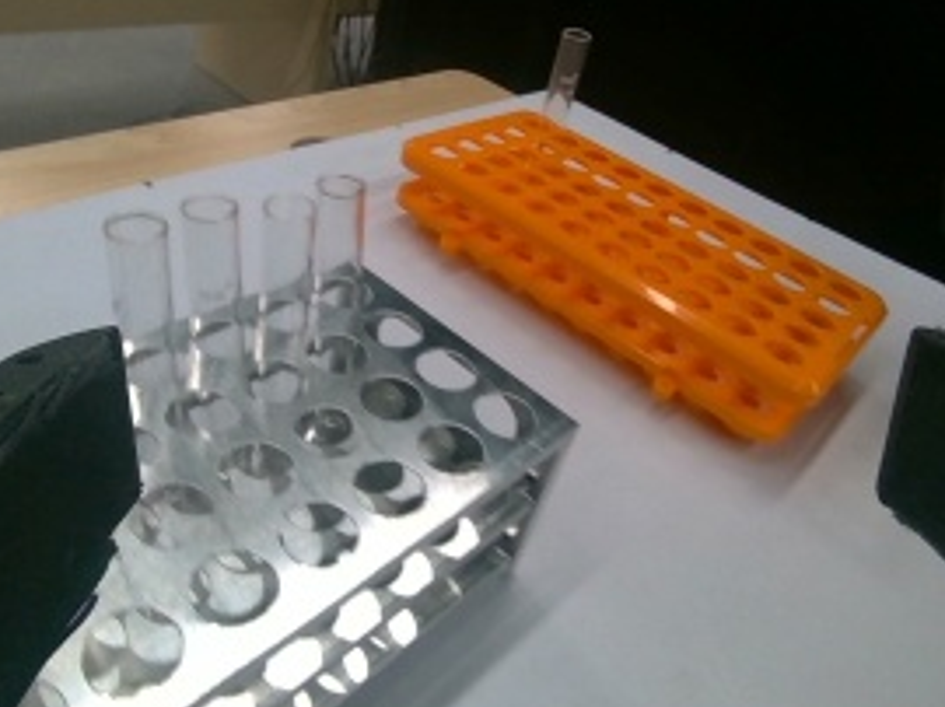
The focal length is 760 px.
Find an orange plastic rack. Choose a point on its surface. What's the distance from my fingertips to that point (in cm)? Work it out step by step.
Where the fingertips would meet: pixel (494, 352), depth ≈ 11.2 cm
Orange plastic rack: pixel (740, 323), depth ≈ 34.0 cm
Ahead = object depth − fingertip depth = 34.0 − 11.2 = 22.8 cm
Right of the fingertips ≈ 13.1 cm
Down from the fingertips ≈ -0.9 cm
Distance = √(ahead² + right² + down²) = √(22.8² + 13.1² + (-0.9)²) = 26.3 cm
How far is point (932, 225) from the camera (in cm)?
99.4
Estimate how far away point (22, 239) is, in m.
0.361
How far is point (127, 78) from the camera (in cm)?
206.6
